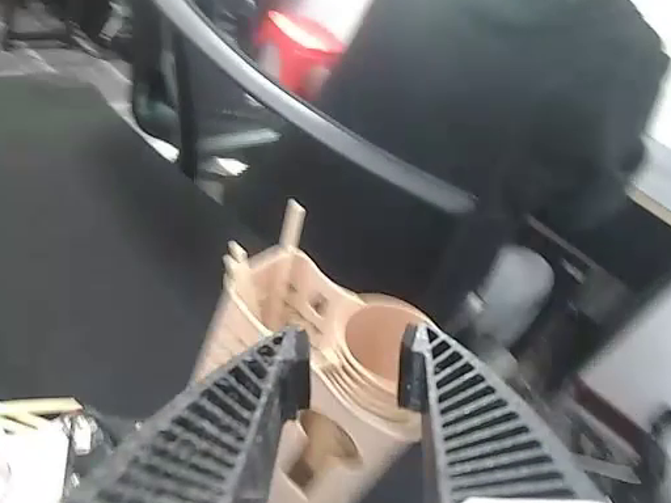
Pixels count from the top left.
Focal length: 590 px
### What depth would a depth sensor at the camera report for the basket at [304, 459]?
around 38 centimetres

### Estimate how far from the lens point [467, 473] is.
around 9 centimetres

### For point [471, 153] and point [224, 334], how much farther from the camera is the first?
around 30 centimetres

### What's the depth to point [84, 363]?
around 45 centimetres

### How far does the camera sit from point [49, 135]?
around 63 centimetres

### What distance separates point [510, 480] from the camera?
around 9 centimetres

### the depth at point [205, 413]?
around 10 centimetres

